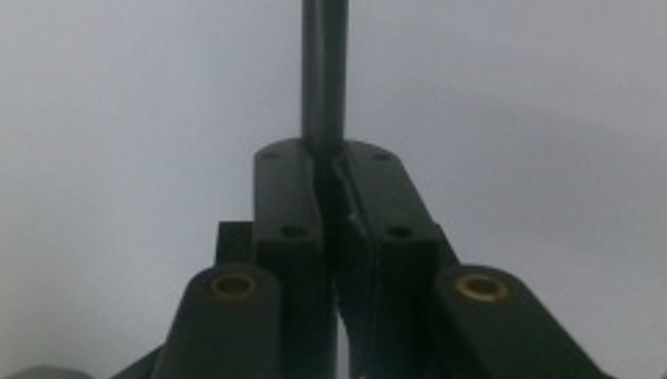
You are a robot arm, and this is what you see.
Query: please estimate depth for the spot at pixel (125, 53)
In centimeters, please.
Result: 17.7 centimeters
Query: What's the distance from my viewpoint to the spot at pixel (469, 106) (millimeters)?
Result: 165 millimeters
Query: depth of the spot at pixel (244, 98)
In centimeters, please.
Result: 17.0 centimeters
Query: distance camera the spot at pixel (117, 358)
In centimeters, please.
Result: 15.2 centimeters
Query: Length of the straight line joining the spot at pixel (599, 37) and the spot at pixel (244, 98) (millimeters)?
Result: 98 millimeters
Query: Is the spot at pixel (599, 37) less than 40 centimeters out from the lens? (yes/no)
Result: yes
